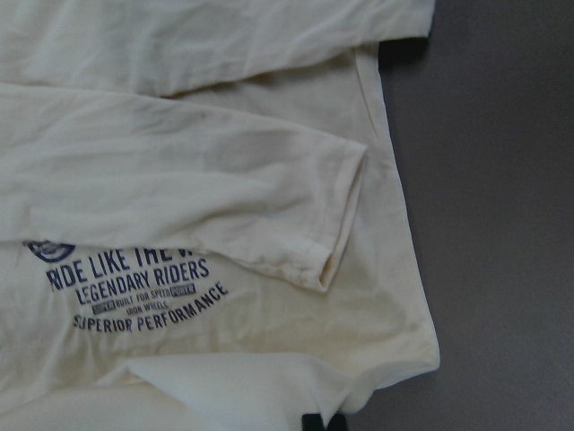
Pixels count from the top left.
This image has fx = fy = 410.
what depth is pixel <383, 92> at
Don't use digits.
nine inches
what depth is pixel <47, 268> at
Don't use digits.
twelve inches
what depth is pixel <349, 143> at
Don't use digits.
ten inches
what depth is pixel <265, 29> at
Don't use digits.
ten inches
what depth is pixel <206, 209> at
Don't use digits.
eleven inches
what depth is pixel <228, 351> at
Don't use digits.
eleven inches
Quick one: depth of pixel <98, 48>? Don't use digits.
eleven inches
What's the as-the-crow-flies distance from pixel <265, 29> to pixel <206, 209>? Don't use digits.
five inches
